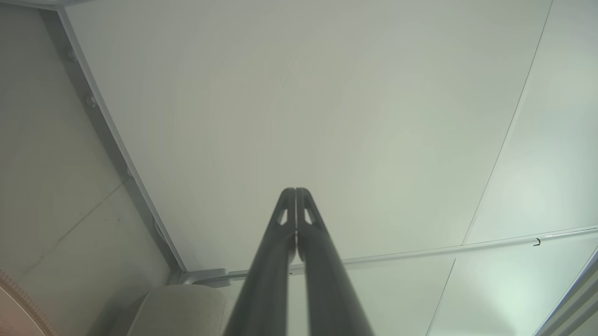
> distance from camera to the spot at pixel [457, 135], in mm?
687 mm
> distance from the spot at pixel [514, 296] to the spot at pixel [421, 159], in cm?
114.9 cm
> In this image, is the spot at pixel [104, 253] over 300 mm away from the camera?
yes
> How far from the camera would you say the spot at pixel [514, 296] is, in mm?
1179 mm
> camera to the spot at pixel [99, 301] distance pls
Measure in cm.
58.5 cm
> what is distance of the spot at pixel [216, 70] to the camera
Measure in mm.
561 mm
